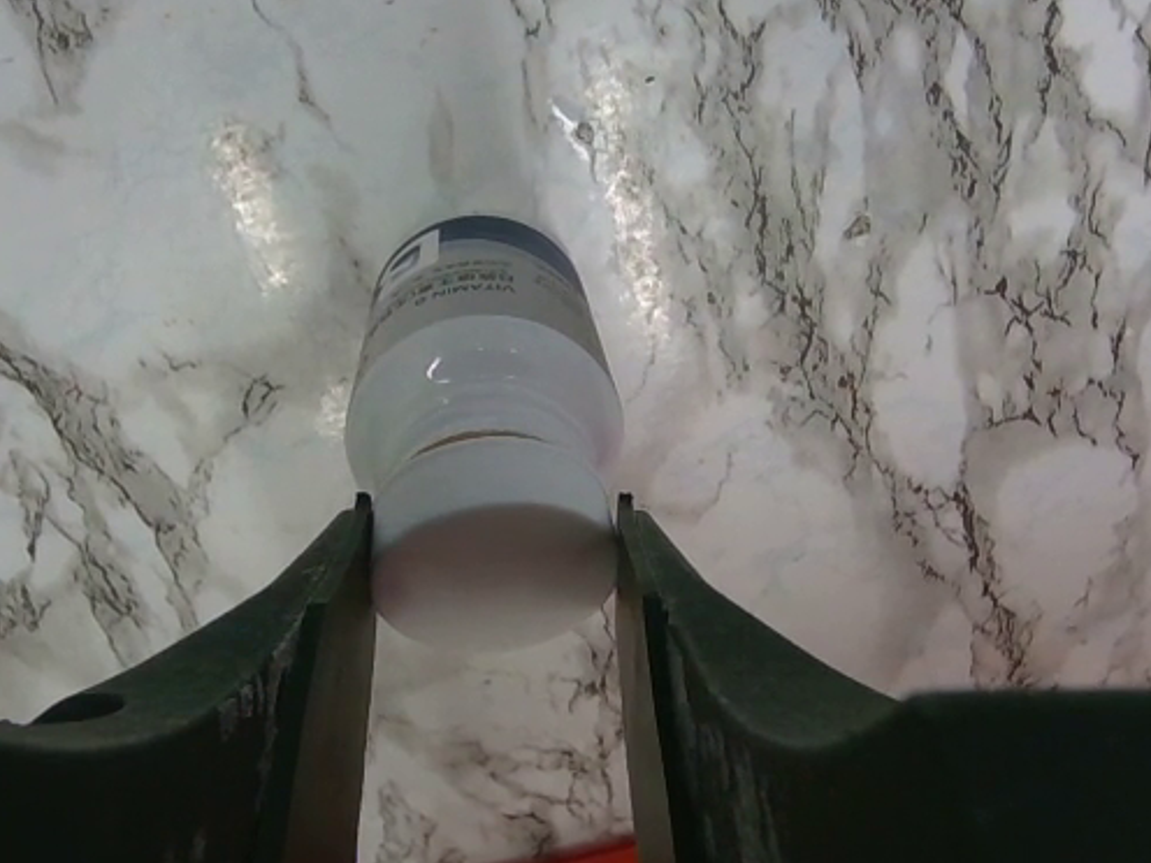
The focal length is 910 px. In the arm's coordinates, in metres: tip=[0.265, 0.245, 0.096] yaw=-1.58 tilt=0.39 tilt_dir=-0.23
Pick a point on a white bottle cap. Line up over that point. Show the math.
White bottle cap: pixel (493, 527)
Going straight down, the gripper lands at: (500, 524)
Gap right in the image ~ -0.001 m
Gap up in the image ~ 0.011 m
Image right, in the arm's axes = (cos(yaw), sin(yaw)) = (cos(-1.58), sin(-1.58)) = (-0.009, -1.000)
Image up, in the arm's axes = (-sin(yaw), cos(yaw)) = (1.000, -0.009)
Move = gap right * image right + gap up * image up = -0.001 * (-0.009, -1.000) + 0.011 * (1.000, -0.009) = (0.011, 0.001) m
Target = tip + move = (0.265, 0.245) + (0.011, 0.001) = (0.276, 0.246) m
Length of the move = sqrt(0.011**2 + 0.001**2) = 0.011 m
Lined up already (within 0.02 m)? 0.011 < 0.02, so yes
